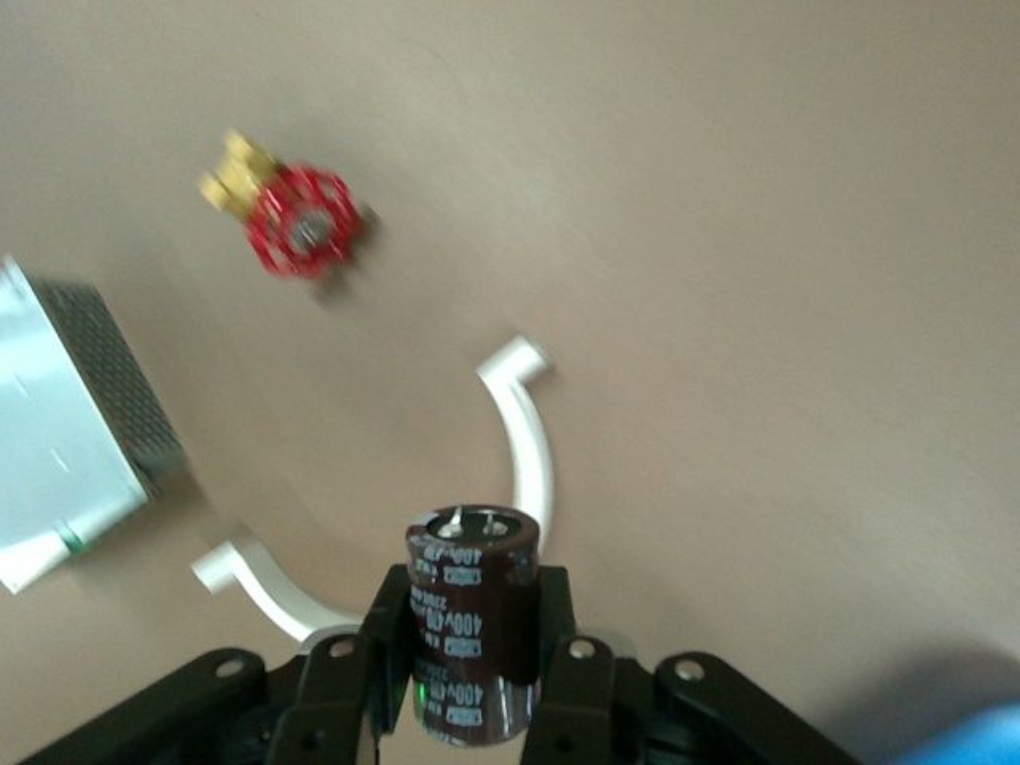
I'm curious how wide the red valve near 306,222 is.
4.5 centimeters

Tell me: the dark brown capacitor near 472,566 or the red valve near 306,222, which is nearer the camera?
the dark brown capacitor

